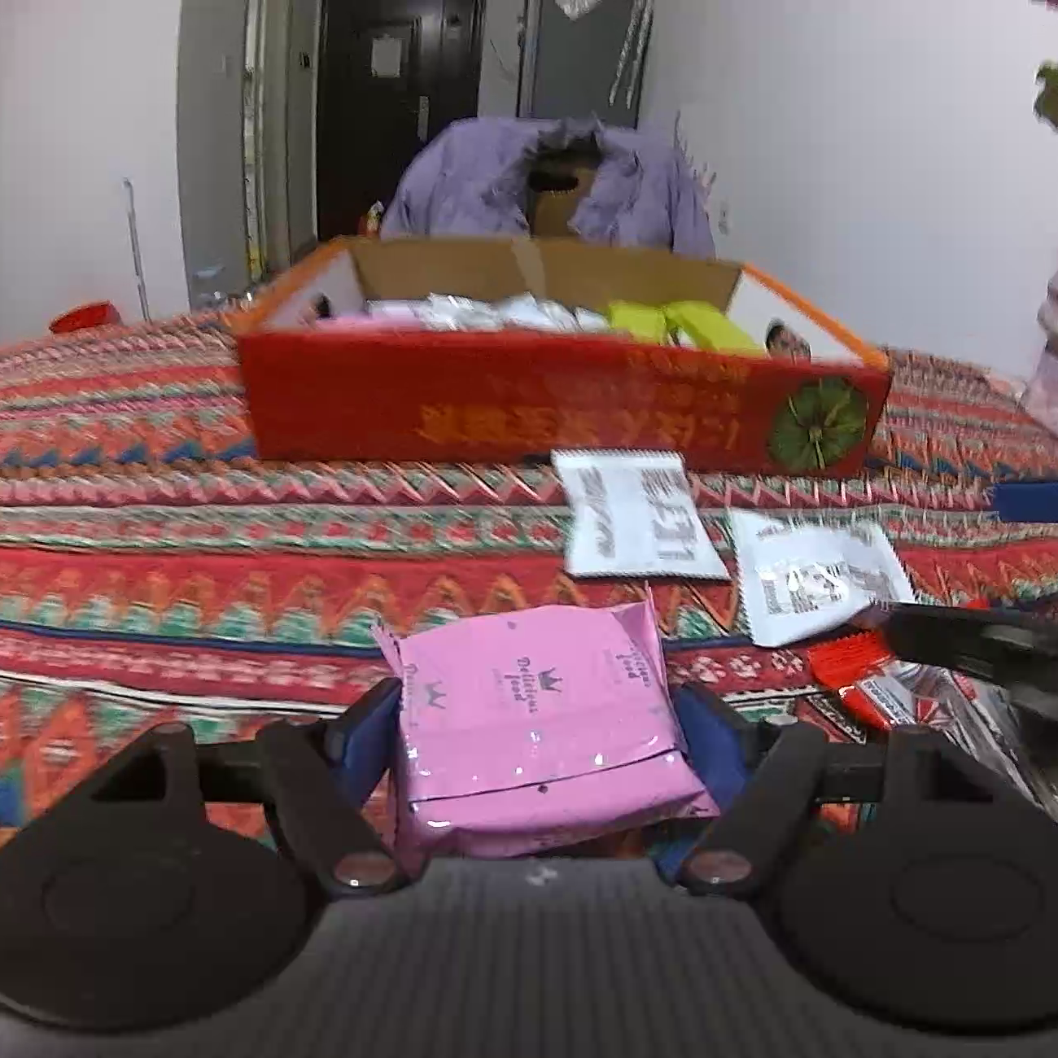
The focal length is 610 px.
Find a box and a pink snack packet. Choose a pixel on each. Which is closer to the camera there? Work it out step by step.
Box: at (326, 395), depth ≈ 25.9 cm
Pink snack packet: at (539, 725), depth ≈ 13.1 cm
Depths: 13.1 < 25.9
Closer: pink snack packet
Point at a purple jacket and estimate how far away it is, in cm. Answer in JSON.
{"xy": [466, 185], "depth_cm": 94.1}
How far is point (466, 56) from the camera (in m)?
3.272
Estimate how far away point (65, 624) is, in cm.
18.3
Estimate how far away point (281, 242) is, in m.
3.364
